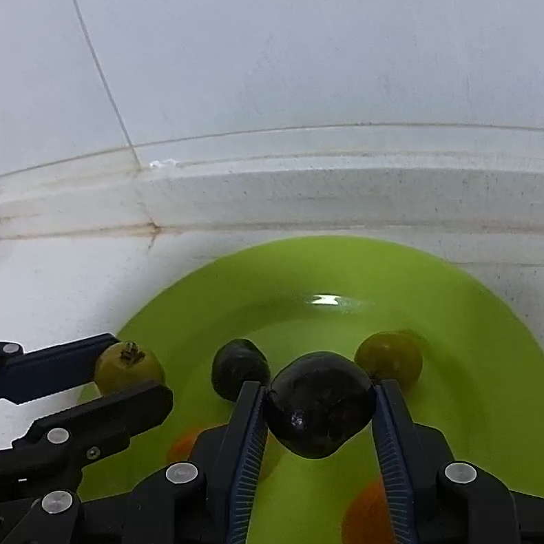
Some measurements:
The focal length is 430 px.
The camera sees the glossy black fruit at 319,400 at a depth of 4in.
